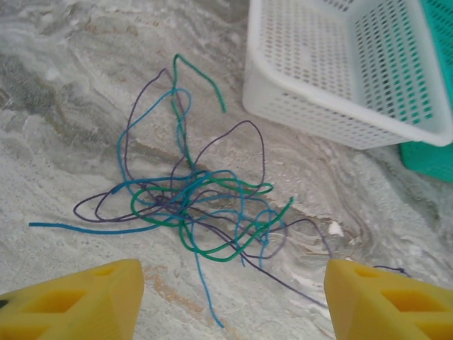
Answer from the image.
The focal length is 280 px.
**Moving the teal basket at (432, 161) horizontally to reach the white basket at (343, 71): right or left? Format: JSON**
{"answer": "left"}

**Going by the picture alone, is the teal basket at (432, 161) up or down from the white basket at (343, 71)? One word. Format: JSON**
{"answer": "down"}

